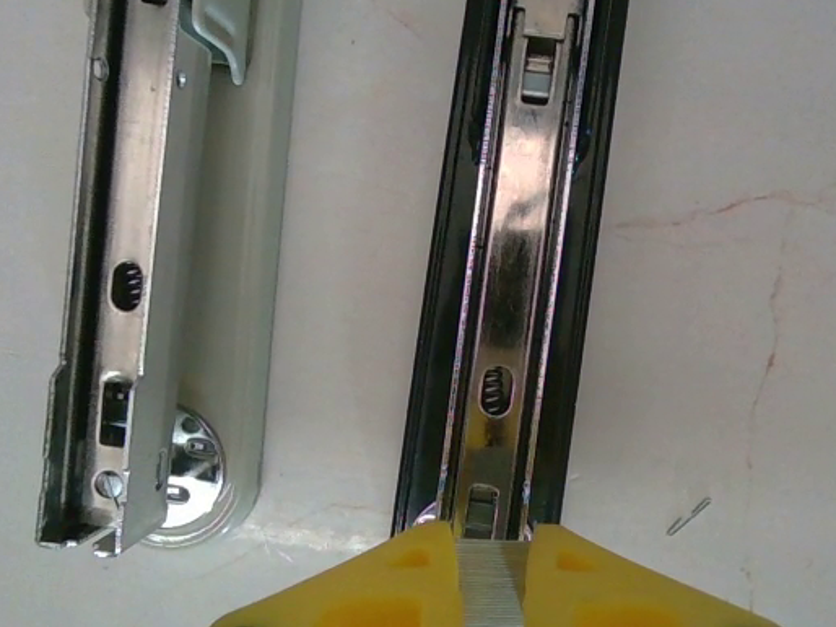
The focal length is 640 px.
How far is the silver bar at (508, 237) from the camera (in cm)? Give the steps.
True span ≈ 1.5 cm
Endpoints: (473, 233), (559, 244)
Span in pixels = sqrt((559 - 473)^2 + (244 - 233)^2) = 87 px
Depth = focal length * true span / span in pixels = 640 * 1.5 / 87 = 11.0 cm
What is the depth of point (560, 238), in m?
0.11
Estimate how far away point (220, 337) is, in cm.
13.6
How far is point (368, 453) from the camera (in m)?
0.14
